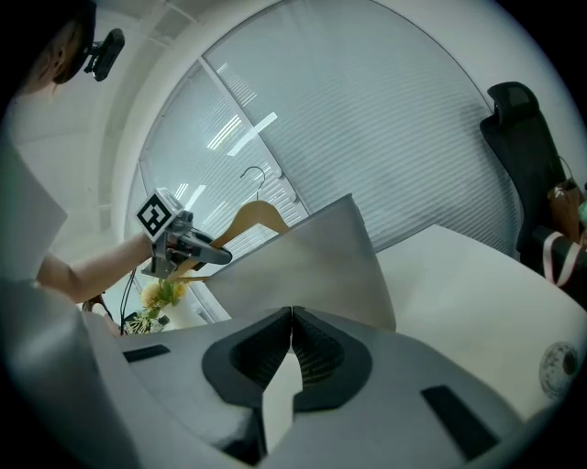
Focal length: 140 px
sensor-to-pixel (297, 227) distance: 14.9 cm.
pixel (263, 158) or pixel (381, 302) farther away: Pixel (263, 158).
depth to pixel (372, 169): 41.5 cm.
